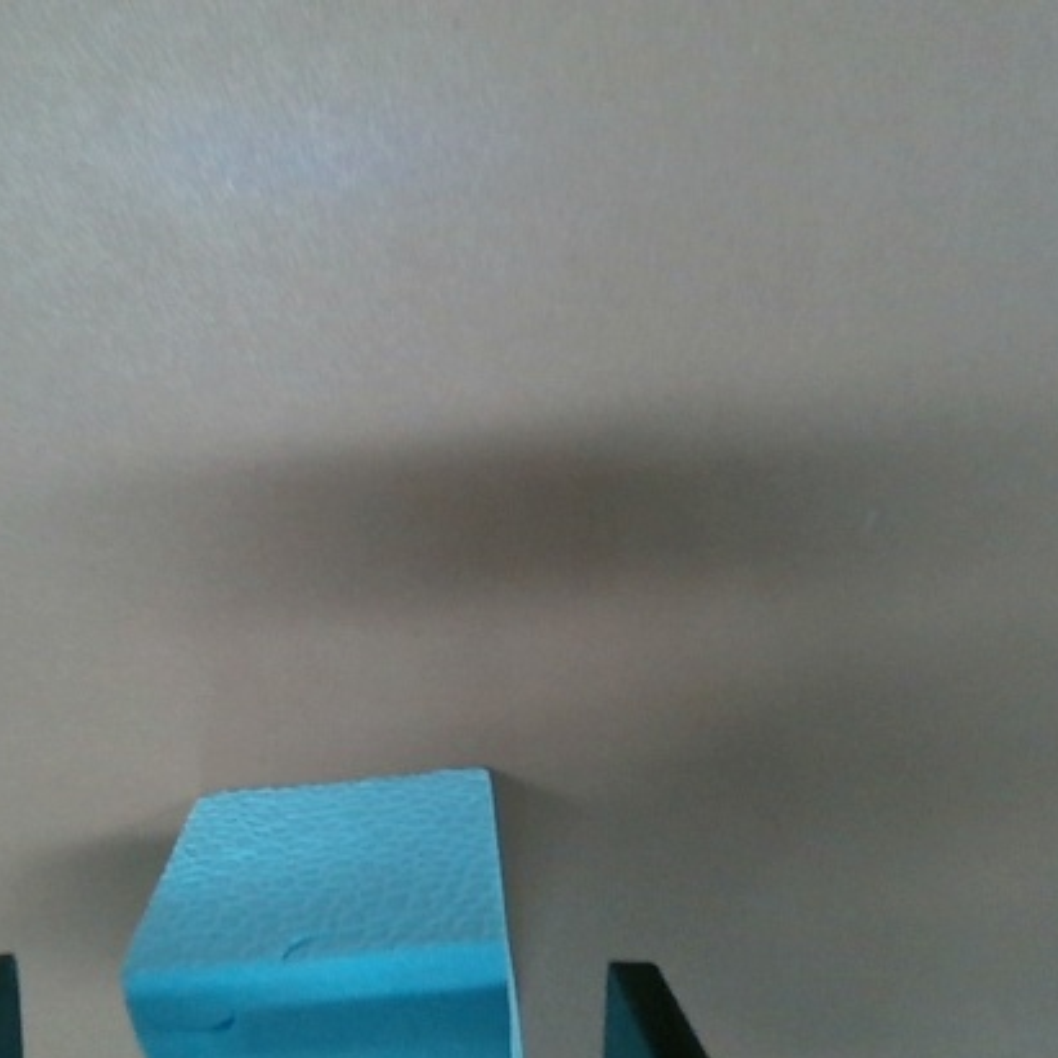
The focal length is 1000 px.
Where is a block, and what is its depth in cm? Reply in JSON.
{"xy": [320, 958], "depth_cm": 14.7}
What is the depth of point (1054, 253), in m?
0.169
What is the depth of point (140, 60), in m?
0.167
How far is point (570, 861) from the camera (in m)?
0.205
